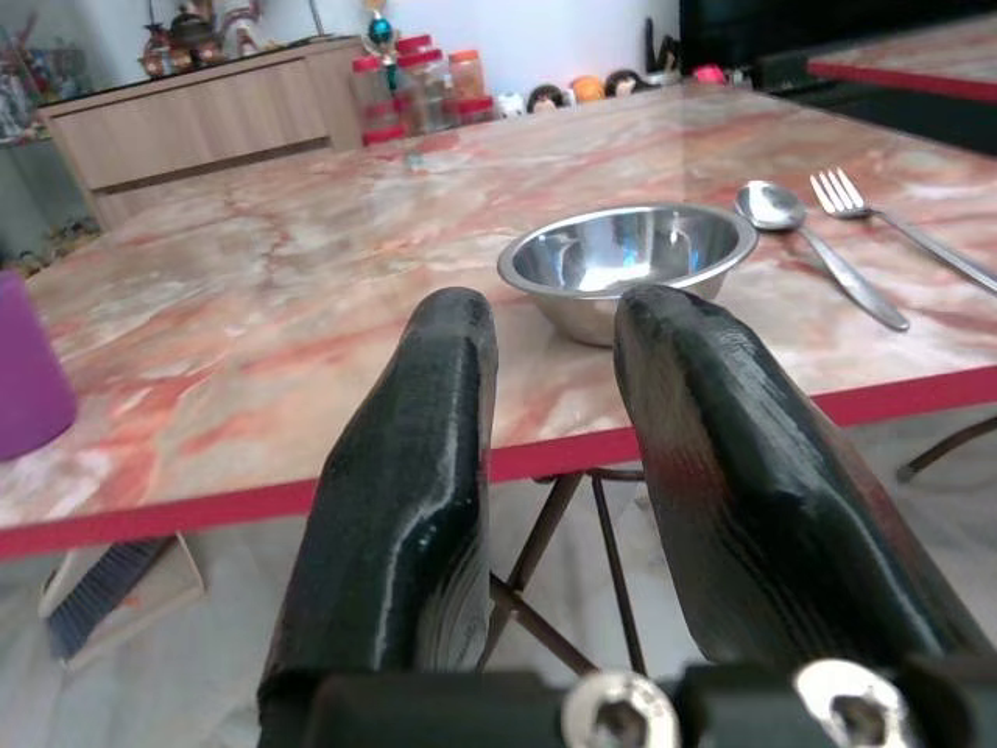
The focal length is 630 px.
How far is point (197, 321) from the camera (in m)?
0.480
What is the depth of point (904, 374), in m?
0.257
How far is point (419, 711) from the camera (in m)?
0.054
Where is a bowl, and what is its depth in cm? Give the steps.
Pixel: (623, 259)
Edges: (536, 306), (732, 212)
Apparent size = √((732 − 536)² + (306 − 212)²) = 217 px
True size ≈ 11.0 cm
Distance = focal length × true size ÷ apparent size = 630 × 11.0 ÷ 217 = 31.9 cm
